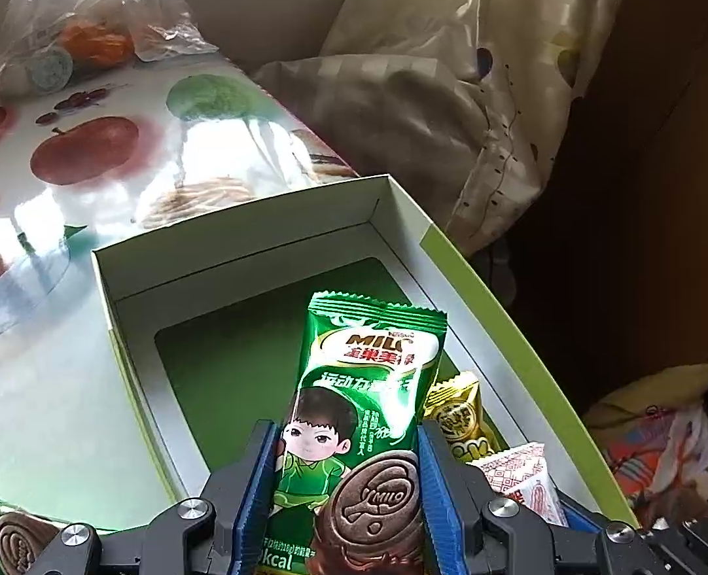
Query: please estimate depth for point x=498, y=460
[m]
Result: 0.122 m.
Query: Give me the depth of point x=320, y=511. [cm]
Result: 9.6 cm.
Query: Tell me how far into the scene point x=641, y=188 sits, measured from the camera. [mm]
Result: 589 mm.
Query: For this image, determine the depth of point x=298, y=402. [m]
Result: 0.116 m.
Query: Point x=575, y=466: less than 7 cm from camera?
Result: No.
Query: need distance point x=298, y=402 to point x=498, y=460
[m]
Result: 0.071 m.
